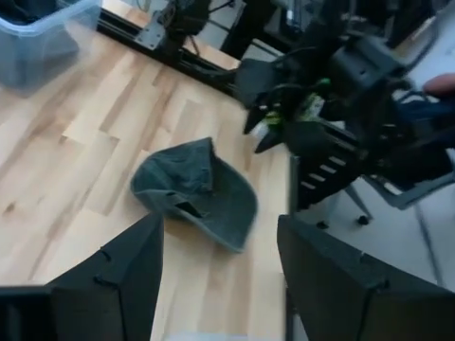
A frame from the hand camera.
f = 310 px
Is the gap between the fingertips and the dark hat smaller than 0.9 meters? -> yes
